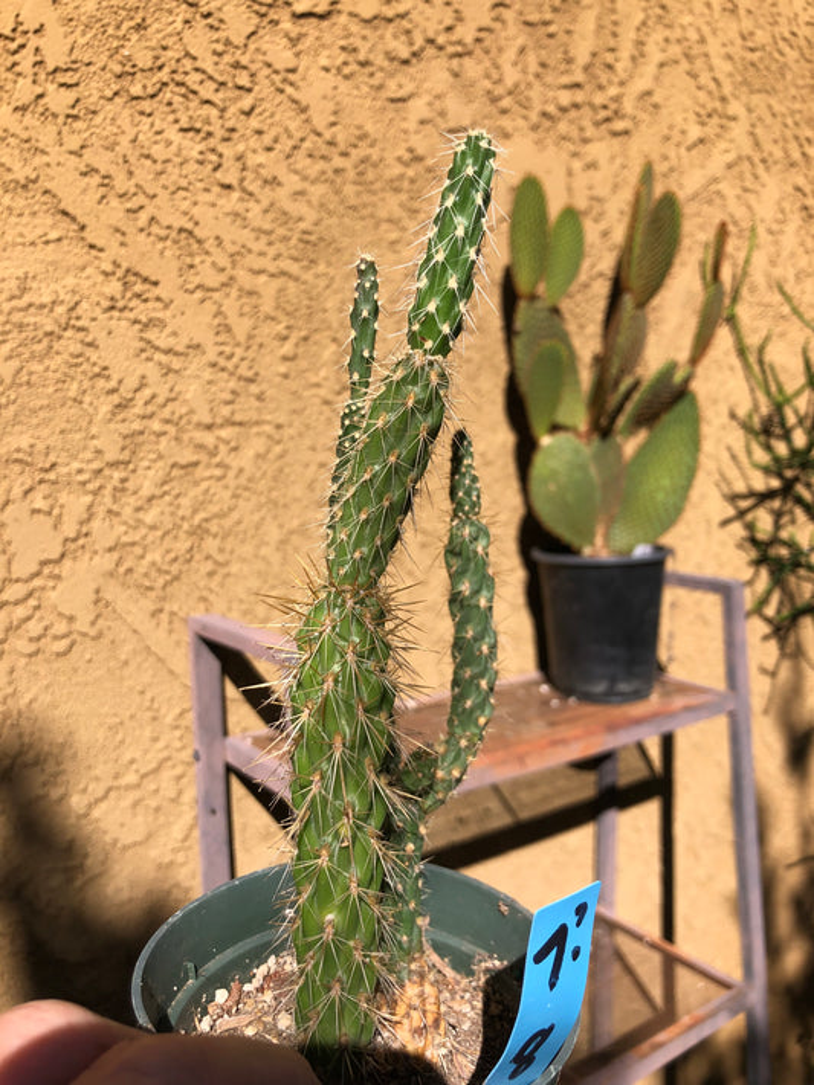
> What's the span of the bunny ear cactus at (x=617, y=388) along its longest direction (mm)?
415 mm
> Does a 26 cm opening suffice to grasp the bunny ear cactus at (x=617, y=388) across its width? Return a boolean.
true
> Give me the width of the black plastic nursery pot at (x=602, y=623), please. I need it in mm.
156 mm
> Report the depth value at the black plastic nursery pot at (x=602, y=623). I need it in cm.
128.1 cm
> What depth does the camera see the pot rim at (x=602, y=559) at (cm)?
126.0 cm
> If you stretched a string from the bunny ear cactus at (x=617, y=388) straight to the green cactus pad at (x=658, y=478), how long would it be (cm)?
11.1 cm
